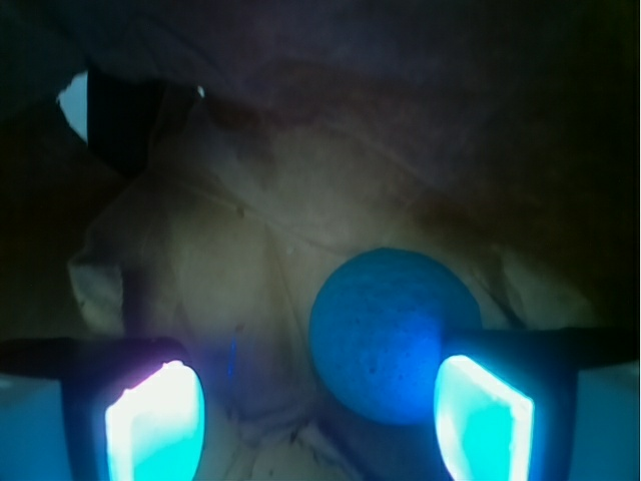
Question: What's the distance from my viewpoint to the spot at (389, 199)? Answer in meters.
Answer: 0.094 metres.

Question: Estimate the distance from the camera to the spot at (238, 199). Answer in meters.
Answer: 0.095 metres.

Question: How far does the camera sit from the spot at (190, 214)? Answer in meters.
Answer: 0.094 metres.

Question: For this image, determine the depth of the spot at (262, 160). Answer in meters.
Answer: 0.093 metres.

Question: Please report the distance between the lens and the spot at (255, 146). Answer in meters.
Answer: 0.092 metres.

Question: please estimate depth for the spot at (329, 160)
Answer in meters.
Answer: 0.092 metres.

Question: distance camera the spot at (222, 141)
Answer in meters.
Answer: 0.092 metres.

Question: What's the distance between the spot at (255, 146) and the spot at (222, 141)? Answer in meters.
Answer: 0.010 metres.

